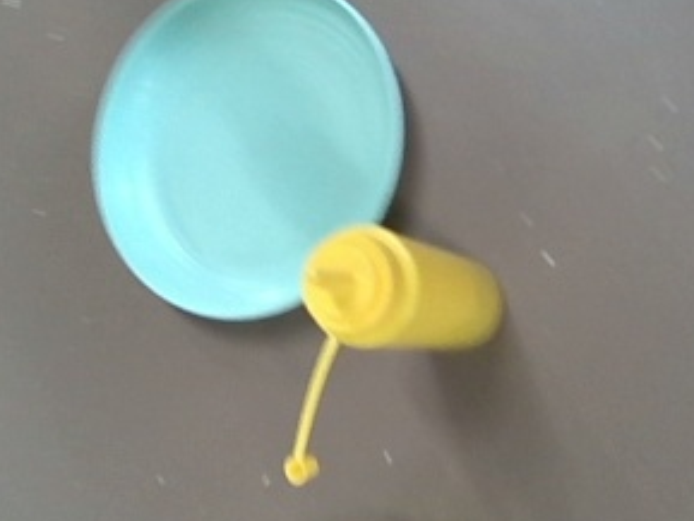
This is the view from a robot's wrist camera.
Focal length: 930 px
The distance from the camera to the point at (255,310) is 51.1 centimetres.
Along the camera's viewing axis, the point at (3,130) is 63.3 centimetres out.
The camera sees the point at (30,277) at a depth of 61.3 centimetres.
